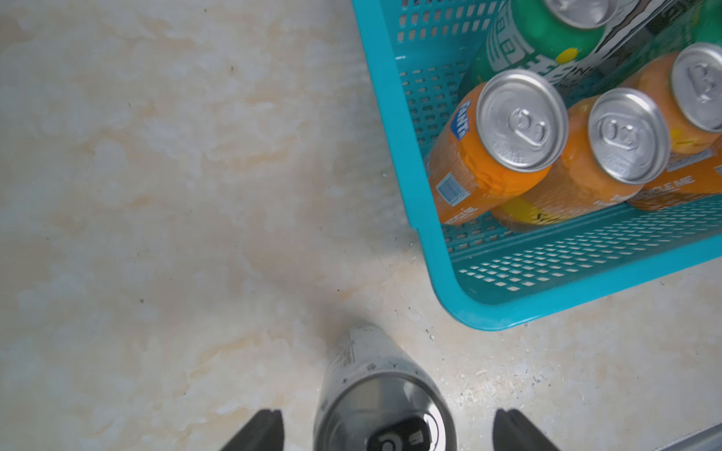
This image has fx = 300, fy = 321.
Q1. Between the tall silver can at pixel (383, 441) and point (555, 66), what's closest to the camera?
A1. Closer: the tall silver can at pixel (383, 441)

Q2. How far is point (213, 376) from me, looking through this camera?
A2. About 23 cm from the camera.

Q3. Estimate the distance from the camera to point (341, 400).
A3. About 11 cm from the camera.

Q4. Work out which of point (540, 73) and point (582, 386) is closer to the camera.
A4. It's point (540, 73).

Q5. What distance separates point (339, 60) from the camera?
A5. The camera is 29 cm from point (339, 60).

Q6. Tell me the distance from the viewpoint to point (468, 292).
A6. 17 cm or so.

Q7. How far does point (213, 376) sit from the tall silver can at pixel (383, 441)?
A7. About 18 cm.

